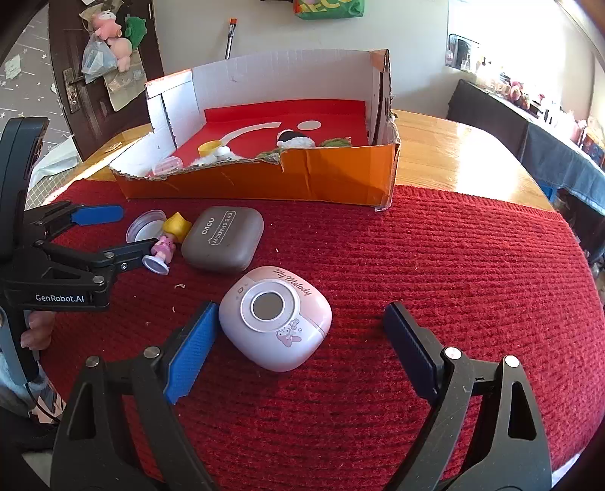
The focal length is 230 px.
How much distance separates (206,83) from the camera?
26.1 cm

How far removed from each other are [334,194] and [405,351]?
111 mm

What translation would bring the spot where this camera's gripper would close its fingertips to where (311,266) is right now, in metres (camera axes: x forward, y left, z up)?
(0.003, -0.005, 0.023)

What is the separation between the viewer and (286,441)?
0.233 ft

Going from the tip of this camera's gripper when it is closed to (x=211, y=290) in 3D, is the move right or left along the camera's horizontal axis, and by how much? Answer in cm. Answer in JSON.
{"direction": "left", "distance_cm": 5.2}

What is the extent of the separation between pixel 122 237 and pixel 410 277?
21.5 centimetres

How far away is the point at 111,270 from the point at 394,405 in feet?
0.517

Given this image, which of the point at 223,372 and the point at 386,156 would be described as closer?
the point at 223,372

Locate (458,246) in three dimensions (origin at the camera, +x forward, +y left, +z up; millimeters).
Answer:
(133, -107, -2)

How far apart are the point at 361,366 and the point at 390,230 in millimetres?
90

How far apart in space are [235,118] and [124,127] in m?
1.366

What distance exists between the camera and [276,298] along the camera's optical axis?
9.3 centimetres

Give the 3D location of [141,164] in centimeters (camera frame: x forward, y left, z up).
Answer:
(21.2, 18.3, 9.0)

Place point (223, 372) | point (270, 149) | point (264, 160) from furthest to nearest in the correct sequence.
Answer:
1. point (270, 149)
2. point (264, 160)
3. point (223, 372)

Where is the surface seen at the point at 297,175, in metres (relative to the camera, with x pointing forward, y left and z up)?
(0.141, 0.002, 0.042)

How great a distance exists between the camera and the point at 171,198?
0.183m

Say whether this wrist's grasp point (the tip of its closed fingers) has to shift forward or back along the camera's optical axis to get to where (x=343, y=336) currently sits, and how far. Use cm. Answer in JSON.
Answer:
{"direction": "back", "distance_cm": 2.5}

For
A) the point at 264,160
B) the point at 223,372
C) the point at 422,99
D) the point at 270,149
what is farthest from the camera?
the point at 422,99

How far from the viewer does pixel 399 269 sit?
127 millimetres

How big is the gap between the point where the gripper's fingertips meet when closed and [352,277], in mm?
33

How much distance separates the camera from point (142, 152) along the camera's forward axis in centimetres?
21.0

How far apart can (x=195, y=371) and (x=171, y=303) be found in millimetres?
56

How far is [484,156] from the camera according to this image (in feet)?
0.784

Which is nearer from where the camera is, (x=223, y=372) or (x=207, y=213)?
(x=223, y=372)

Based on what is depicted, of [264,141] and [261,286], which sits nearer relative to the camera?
[261,286]

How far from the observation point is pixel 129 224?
16.3 centimetres

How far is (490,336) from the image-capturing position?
9.0cm
